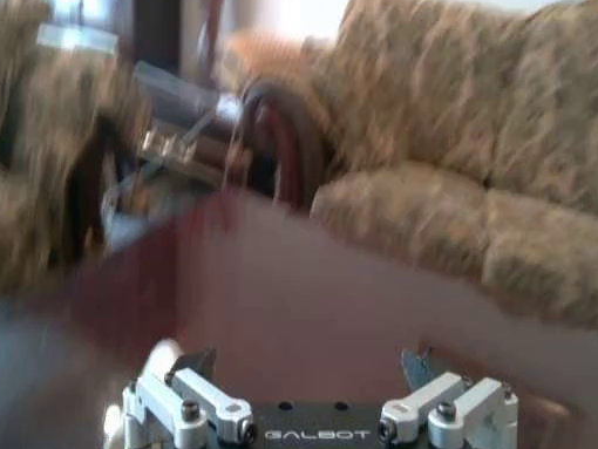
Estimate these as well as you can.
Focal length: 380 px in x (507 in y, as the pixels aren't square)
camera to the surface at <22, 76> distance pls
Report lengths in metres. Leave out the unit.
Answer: 0.97
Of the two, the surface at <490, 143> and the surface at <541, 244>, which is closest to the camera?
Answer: surface at <541, 244>
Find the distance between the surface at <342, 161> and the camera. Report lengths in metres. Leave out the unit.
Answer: 1.35
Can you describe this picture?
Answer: It is a blurry view of a room with an open gripper in front of a shiny reddish-brown surface, a patterned sofa behind it, and more furniture to the left.
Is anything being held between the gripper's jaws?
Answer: No, the jaws are open and don't appear to be holding anything.
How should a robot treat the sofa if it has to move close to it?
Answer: It should keep its metal jaws from catching or snagging the patterned fabric.
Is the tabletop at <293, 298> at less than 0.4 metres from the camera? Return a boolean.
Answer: false
